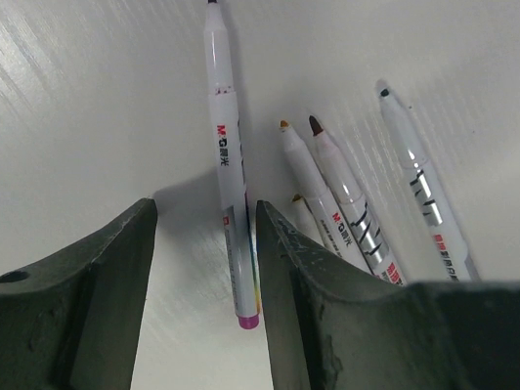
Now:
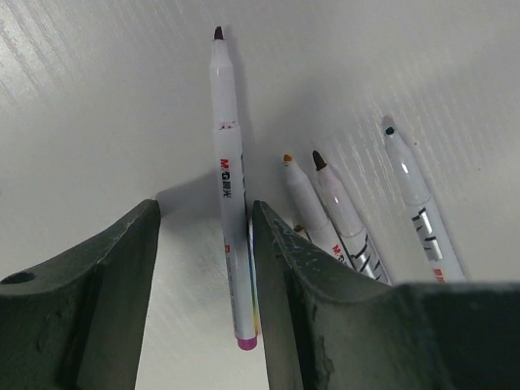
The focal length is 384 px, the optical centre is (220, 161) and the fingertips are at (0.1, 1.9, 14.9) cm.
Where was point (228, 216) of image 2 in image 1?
[225, 186]
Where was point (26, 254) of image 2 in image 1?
[19, 236]
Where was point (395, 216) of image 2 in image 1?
[393, 183]
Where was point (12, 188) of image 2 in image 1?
[3, 167]
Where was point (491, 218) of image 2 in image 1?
[486, 180]
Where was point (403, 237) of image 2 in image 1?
[402, 203]
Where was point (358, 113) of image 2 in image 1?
[352, 78]
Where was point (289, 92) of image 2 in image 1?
[284, 57]
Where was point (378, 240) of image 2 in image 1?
[378, 209]
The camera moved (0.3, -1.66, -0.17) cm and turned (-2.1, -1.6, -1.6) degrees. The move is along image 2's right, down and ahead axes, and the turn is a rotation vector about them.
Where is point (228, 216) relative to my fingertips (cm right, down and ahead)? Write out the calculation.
Match in image 1: (225, 186)
Lens distortion: small
With the camera's turn undone = (225, 186) rotated by (2.1, 1.6, 1.6) degrees = (235, 172)
Shift in y = 172 - 216 = -44 px
Pixels from centre = 172 - 161 = 11 px
Depth = (focal length * move down - pixels from centre * move ahead) / shift = (384 * (-1.66) - 11 * (-0.17)) / (-44) = (-637.44 - (-1.87)) / (-44) = -635.57 / (-44) = 14.4 cm
Right of the camera = (x - centre x) * depth / focal length = (228 - 220) * 14.4 / 384 = 0.3 cm
Down from the camera = (y - centre y) * depth / focal length = (216 - 161) * 14.4 / 384 = 2.1 cm
From the fingertips = (right, down, depth) - fingertips = (0.3, 2.1, 14.4) - (0.1, 1.9, 14.9) = (0.2, 0.2, -0.5) cm
Would closing now pinch that exact spot? yes
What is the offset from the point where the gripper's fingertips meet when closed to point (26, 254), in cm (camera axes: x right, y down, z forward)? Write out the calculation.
Match in image 1: (19, 236)
Lens distortion: small
With the camera's turn undone = (19, 236) rotated by (2.1, 1.6, 1.6) degrees = (32, 215)
Shift in y = 215 - 254 = -39 px
Pixels from centre = 215 - 161 = 54 px
Depth = (focal length * move down - pixels from centre * move ahead) / shift = (384 * (-1.66) - 54 * (-0.17)) / (-39) = (-637.44 - (-9.18)) / (-39) = -628.26 / (-39) = 16.1 cm
Right of the camera = (x - centre x) * depth / focal length = (26 - 220) * 16.1 / 384 = -8.1 cm
Down from the camera = (y - centre y) * depth / focal length = (254 - 161) * 16.1 / 384 = 3.9 cm
From the fingertips = (right, down, depth) - fingertips = (-8.1, 3.9, 16.1) - (0.1, 1.9, 14.9) = (-8.2, 2.0, 1.2) cm
Would closing now pinch that exact spot? no
